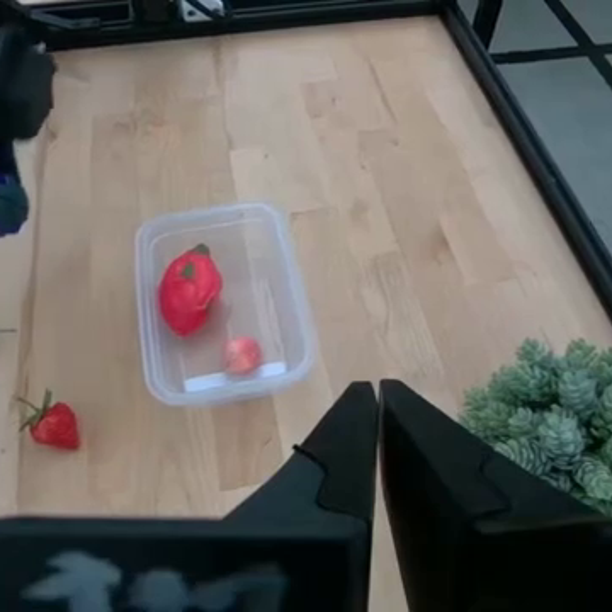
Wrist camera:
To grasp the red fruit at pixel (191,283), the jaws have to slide left.
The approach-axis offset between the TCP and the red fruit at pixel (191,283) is 315 mm.
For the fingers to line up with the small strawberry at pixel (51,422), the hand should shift 201 mm left.
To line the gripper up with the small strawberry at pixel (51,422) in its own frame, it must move 156 mm down.
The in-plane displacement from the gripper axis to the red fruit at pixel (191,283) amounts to 112 mm left and 77 mm down.
